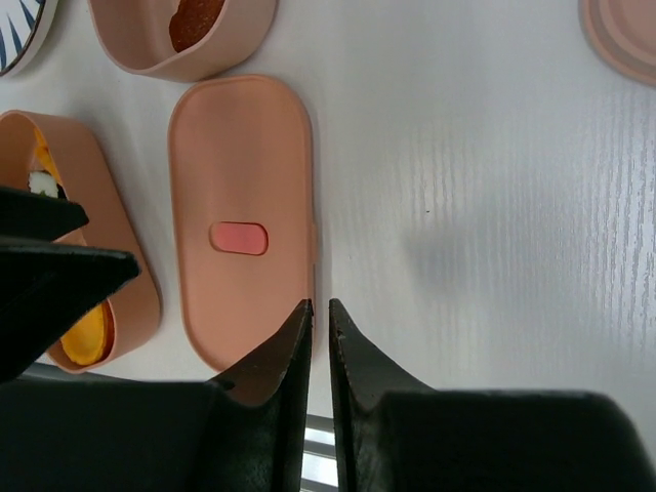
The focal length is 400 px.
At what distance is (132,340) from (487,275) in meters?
0.238

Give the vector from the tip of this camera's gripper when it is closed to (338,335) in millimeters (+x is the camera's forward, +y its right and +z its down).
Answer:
(-44, 7, 2)

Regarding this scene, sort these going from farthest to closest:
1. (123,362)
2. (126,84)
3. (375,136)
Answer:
(123,362) > (126,84) > (375,136)

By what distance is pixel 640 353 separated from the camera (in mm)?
172

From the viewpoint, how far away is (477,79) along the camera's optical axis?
0.181 m

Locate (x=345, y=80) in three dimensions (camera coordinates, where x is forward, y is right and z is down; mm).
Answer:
(208, 9, -88)

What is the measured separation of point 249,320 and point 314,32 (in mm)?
176

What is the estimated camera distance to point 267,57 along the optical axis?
0.225 metres

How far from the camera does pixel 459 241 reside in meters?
0.197

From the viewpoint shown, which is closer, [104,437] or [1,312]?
[104,437]

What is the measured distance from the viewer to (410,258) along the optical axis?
21.0cm

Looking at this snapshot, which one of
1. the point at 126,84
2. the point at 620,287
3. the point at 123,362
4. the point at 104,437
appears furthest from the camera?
the point at 123,362

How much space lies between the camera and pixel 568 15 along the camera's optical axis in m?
0.162

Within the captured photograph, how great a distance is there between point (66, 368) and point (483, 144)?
32.1 centimetres

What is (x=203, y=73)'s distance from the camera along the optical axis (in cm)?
23.2

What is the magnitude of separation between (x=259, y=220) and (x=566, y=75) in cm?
17.0

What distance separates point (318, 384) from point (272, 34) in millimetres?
208

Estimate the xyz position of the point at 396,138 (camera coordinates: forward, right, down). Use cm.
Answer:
(20.2, 3.4, -5.6)

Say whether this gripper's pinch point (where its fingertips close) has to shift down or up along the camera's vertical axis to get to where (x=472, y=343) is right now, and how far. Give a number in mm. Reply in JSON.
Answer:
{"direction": "down", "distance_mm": 28}

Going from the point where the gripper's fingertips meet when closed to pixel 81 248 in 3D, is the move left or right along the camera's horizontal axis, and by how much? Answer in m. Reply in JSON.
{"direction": "left", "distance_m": 0.097}

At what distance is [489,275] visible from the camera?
0.194 metres

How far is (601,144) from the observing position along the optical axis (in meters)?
0.165

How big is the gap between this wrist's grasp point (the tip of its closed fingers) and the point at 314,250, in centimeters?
8.5

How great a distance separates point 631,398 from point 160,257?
0.950 feet

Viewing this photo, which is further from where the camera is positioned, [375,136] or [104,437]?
[375,136]

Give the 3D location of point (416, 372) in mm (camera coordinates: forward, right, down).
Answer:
(220, 49, 68)

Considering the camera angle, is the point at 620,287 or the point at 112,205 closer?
the point at 620,287
